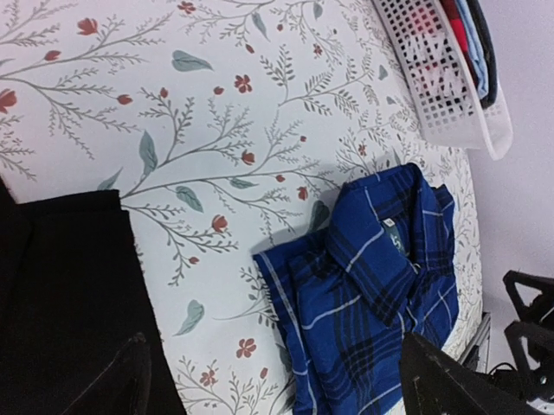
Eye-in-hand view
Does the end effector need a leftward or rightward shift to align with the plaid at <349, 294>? right
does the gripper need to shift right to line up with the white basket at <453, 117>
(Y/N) Y
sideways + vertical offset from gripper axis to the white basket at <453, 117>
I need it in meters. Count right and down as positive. 0.225, -0.050
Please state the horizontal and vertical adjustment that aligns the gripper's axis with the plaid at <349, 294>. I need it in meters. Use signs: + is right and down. 0.058, 0.071
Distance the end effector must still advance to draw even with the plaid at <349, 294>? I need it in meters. 0.105
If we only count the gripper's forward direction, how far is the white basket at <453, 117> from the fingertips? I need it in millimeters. 270
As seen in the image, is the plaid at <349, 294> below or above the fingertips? above
